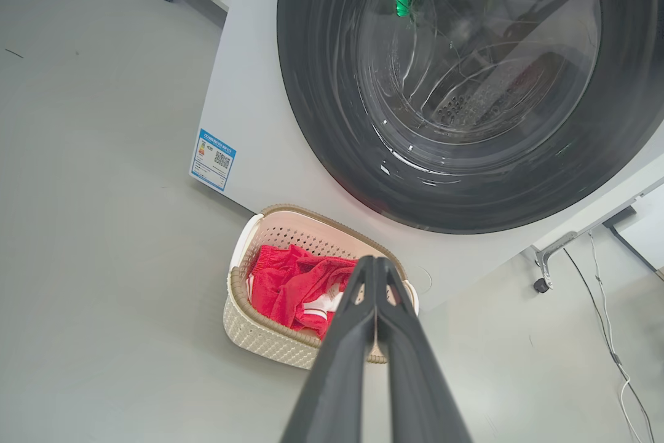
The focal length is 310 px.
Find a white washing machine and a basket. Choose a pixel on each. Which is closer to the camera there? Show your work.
White washing machine: pixel (441, 120), depth ≈ 47.1 cm
Basket: pixel (285, 225), depth ≈ 52.2 cm
Depths: 47.1 < 52.2
Closer: white washing machine
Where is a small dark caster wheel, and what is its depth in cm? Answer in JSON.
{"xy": [540, 285], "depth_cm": 119.3}
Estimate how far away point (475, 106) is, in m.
0.451
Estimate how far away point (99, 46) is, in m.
0.692
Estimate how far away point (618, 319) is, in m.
1.556
